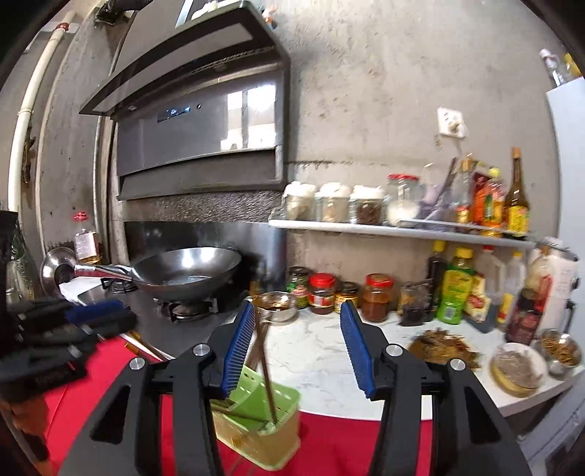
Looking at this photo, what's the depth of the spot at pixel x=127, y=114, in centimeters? 69.9
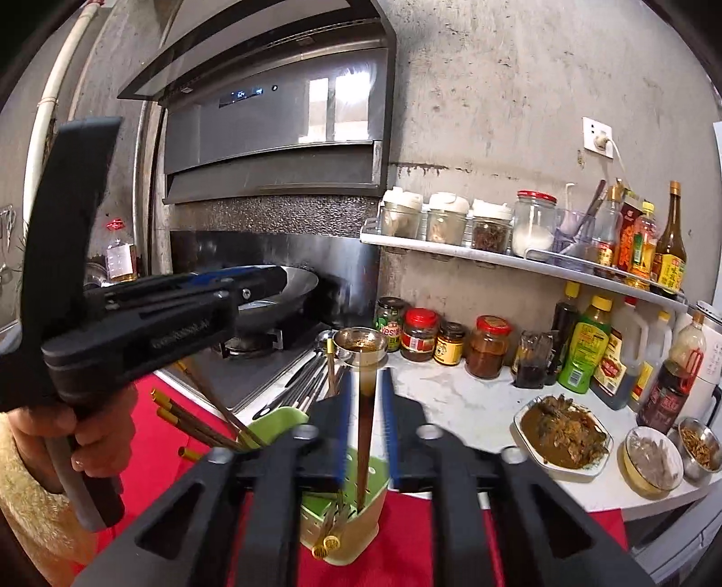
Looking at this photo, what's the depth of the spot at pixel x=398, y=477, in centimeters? 6.1
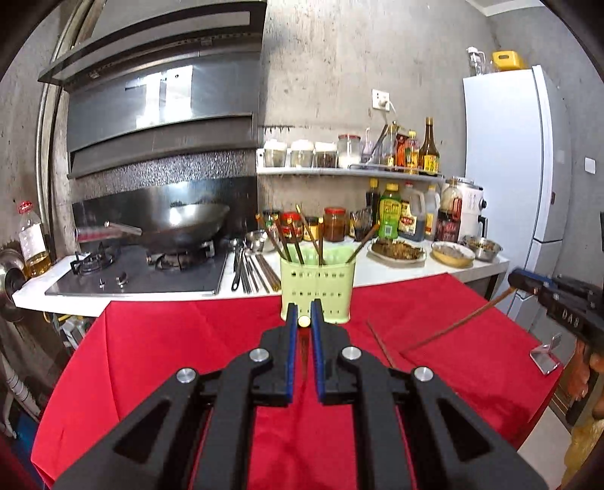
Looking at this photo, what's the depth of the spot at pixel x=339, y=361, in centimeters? 7.7
